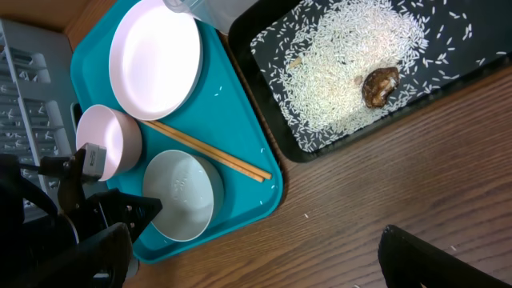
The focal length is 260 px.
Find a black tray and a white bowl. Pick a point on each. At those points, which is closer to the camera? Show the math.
Black tray: at (491, 40), depth ≈ 23.4 cm
White bowl: at (182, 177), depth ≈ 38.7 cm
Comparison: 23.4 < 38.7
Answer: black tray
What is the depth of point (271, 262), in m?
0.34
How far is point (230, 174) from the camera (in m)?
0.36
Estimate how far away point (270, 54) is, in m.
0.33
